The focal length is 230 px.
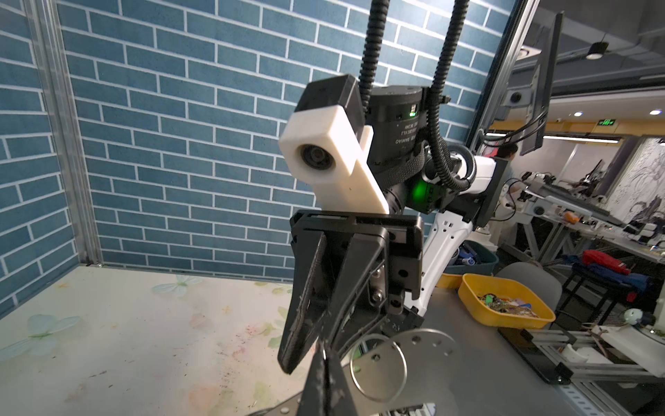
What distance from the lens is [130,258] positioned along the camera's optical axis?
694mm

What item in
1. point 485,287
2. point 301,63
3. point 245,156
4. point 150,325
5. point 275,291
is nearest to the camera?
point 150,325

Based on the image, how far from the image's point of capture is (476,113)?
2.131 feet

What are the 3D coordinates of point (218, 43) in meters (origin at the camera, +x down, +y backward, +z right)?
(-0.385, -0.522, -0.235)

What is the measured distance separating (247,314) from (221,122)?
0.449 m

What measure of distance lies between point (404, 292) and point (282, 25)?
1.982ft

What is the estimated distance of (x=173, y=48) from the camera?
1.700 feet

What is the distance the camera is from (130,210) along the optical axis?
2.106 ft

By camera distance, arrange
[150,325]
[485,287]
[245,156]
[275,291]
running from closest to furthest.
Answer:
[150,325] < [245,156] < [275,291] < [485,287]

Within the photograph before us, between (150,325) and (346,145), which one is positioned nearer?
(346,145)

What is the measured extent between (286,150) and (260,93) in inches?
21.45

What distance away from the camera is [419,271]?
15.7cm

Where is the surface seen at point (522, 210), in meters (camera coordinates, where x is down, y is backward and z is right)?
(-0.047, -0.682, 0.583)

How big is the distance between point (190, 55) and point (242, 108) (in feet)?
0.464

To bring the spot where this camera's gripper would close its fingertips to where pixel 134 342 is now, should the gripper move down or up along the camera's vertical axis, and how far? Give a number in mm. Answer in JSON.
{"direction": "down", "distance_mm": 158}

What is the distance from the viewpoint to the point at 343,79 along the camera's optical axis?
0.113 m

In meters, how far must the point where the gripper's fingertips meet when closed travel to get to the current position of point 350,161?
0.085

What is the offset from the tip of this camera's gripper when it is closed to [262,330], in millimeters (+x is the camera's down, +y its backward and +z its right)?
(169, -443, -140)

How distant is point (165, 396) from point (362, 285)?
1.430 ft

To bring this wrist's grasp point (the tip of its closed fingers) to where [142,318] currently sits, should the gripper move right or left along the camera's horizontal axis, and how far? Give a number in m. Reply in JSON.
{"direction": "left", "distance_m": 0.393}

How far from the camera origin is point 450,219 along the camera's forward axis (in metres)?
0.433

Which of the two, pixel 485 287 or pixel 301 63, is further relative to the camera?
pixel 485 287

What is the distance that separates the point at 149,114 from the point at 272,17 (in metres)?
0.356

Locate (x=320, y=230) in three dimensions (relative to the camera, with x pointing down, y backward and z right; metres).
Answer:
(0.002, -0.164, -0.002)

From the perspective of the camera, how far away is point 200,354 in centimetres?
45.7

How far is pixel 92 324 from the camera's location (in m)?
0.473

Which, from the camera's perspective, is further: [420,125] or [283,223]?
[283,223]
